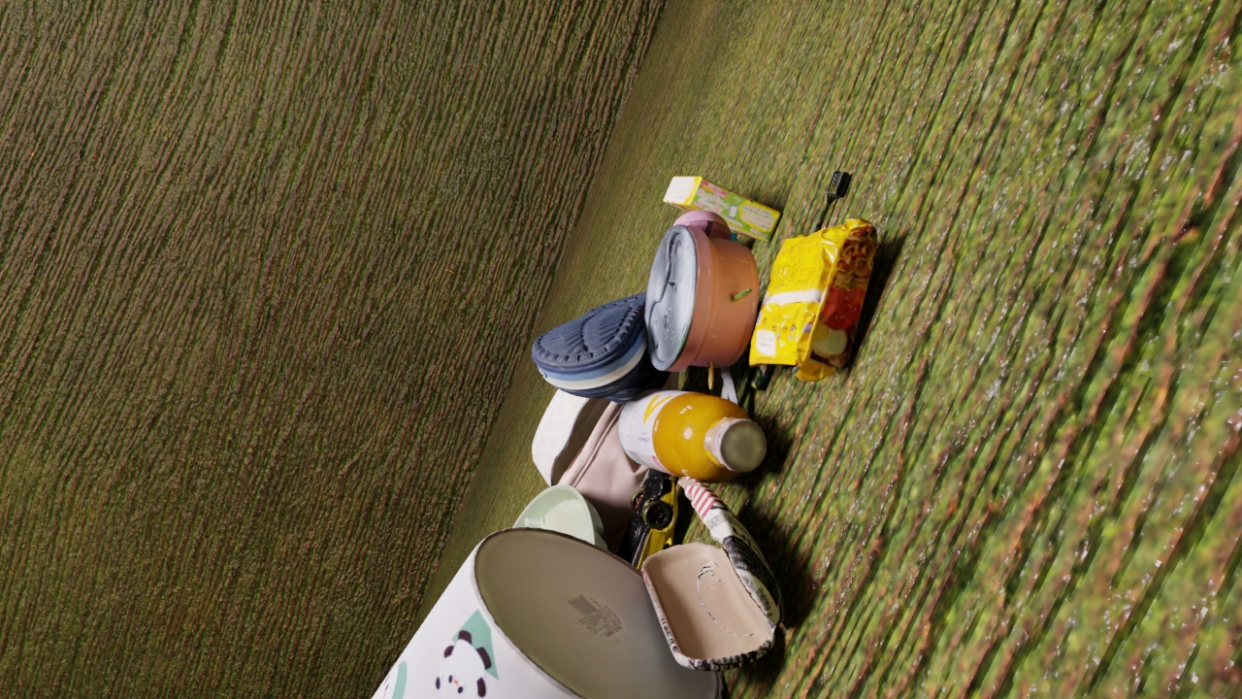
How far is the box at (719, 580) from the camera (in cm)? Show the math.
Edge pixels: (679, 479), (754, 660)
Real size across the line of sight ≈ 12.8 cm
Size in the image = sqrt((754 - 679)^2 + (660 - 479)^2) = 196 px
Focal length ≈ 890 px
Depth = focal length * real size / size in the image = 890 * 12.8 / 196 = 58.1 cm
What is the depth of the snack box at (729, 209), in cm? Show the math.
Edge pixels: (669, 184), (774, 228)
Real size across the line of sight ≈ 11.4 cm
Size in the image = sqrt((774 - 669)^2 + (228 - 184)^2) = 114 px
Depth = focal length * real size / size in the image = 890 * 11.4 / 114 = 89.0 cm
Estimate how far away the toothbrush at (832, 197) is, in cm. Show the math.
Edge pixels: (845, 170), (755, 389)
Real size across the line of sight ≈ 18.7 cm
Size in the image = sqrt((845 - 755)^2 + (389 - 170)^2) = 237 px
Depth = focal length * real size / size in the image = 890 * 18.7 / 237 = 70.2 cm
